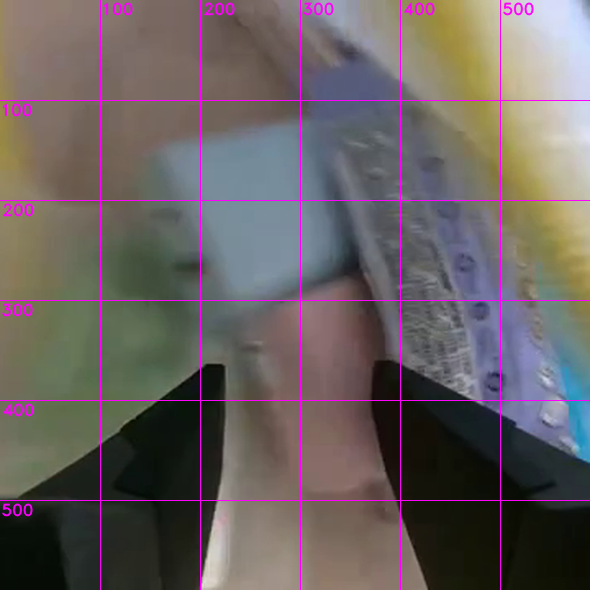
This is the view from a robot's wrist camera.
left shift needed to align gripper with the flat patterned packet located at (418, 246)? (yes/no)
No.

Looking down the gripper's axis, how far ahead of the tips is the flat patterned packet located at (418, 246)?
14 millimetres.

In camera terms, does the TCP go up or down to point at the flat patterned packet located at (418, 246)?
Up.

